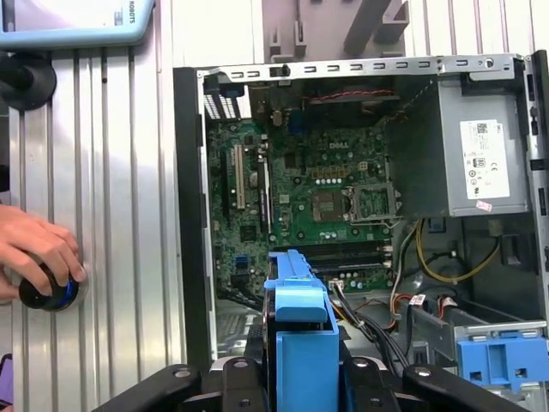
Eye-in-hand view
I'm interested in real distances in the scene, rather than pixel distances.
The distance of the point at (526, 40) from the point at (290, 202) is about 0.436 m.
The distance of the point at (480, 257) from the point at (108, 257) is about 0.504 m.
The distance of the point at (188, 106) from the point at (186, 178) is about 0.067 m.
